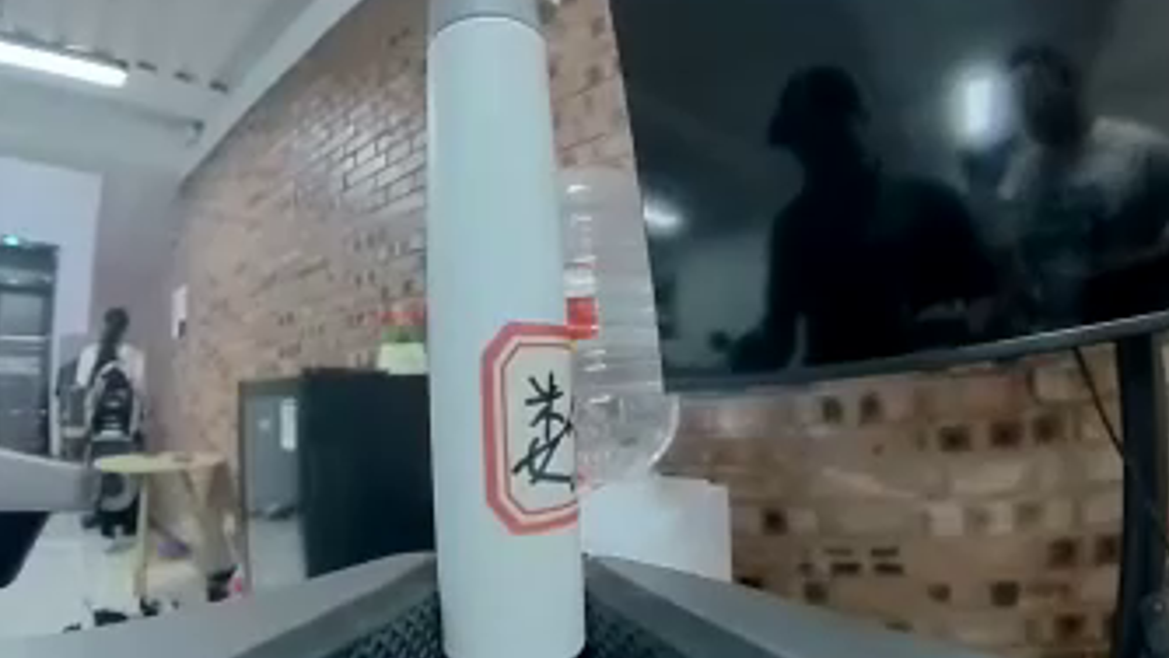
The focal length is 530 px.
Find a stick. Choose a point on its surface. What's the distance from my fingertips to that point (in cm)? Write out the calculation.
Where the fingertips would meet: at (484, 529), depth ≈ 10.7 cm
Stick: at (491, 260), depth ≈ 8.4 cm
Ahead = object depth − fingertip depth = 8.4 − 10.7 = -2.3 cm
Right of the fingertips ≈ 0.3 cm
Down from the fingertips ≈ -5.6 cm
Distance = √(ahead² + right² + down²) = √((-2.3)² + 0.3² + (-5.6)²) = 6.1 cm
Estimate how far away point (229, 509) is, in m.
2.288
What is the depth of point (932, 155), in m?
0.399
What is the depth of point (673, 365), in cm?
56.3
